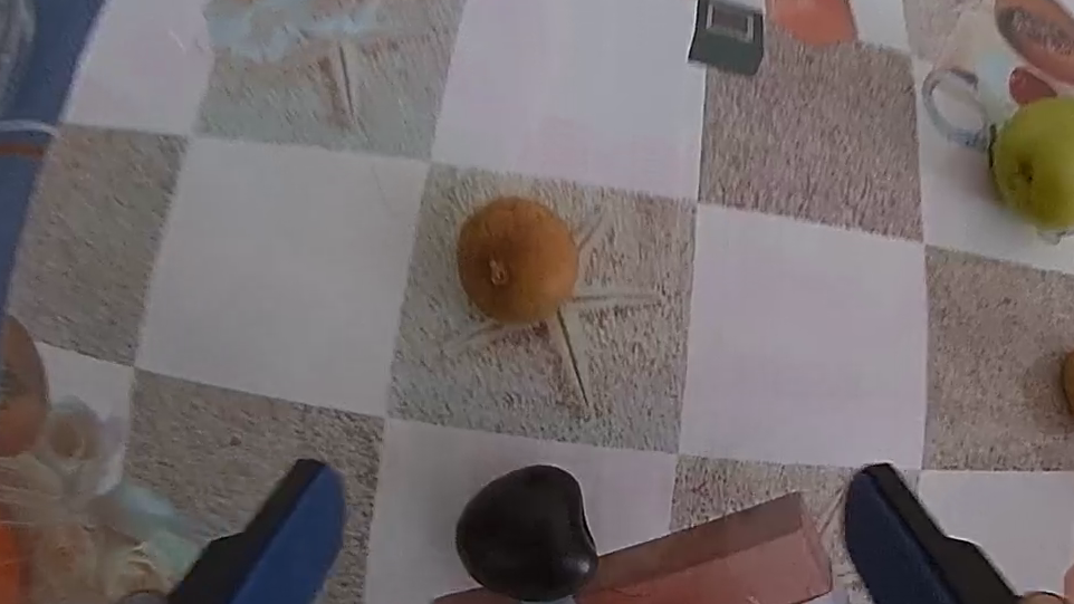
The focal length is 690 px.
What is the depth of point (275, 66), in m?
0.163
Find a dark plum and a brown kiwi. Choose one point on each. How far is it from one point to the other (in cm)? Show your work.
Dark plum: pixel (525, 535), depth ≈ 12.4 cm
Brown kiwi: pixel (516, 259), depth ≈ 13.6 cm
Offset in the image plane ≈ 5.3 cm
Depth offset = 13.6 - 12.4 = 1.2 cm
Distance = √(offset in the image plane² + depth offset²) = √(5.3² + 1.2²) = 5.4 cm
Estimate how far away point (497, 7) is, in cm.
17.4
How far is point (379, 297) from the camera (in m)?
0.153
